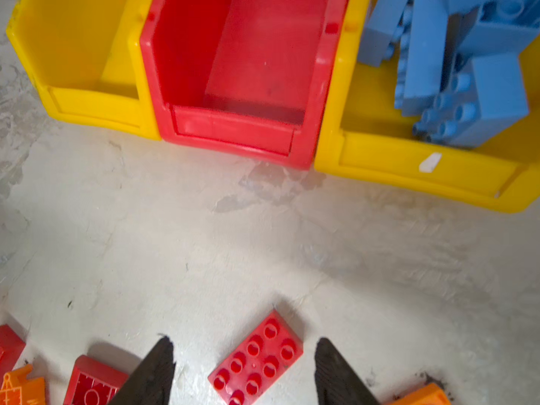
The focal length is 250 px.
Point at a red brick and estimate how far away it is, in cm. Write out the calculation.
Location: (255, 363)
Opposite edges: (221, 399), (291, 329)
Size in the image = √((291 - 221)² + (399 - 329)²) = 99 px
Physical size ≈ 6.8 cm
Distance from the camera = focal length · physical size / size in the image = 250 · 6.8 / 99 = 17.2 cm
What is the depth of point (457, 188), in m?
0.152
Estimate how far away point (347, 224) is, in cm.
19.7
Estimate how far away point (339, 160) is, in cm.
16.5
